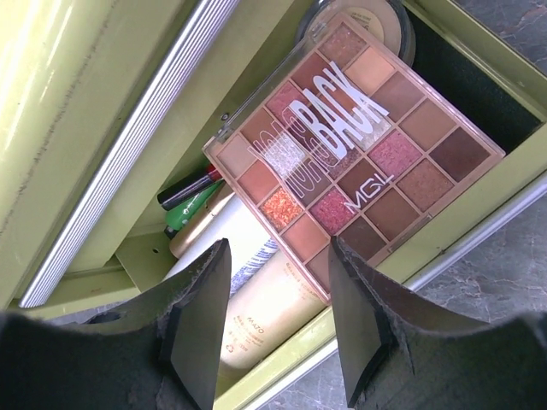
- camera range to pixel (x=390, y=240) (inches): 6
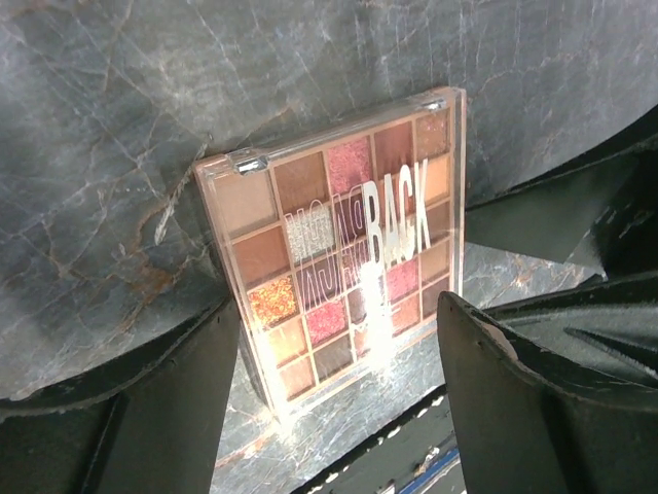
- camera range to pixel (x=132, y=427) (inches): 3
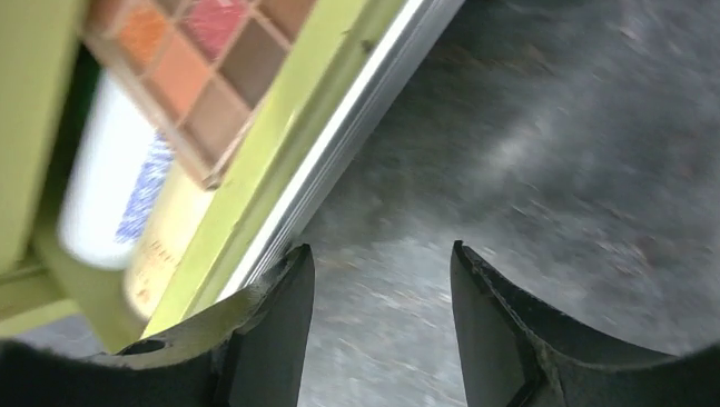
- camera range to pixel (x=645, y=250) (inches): 5
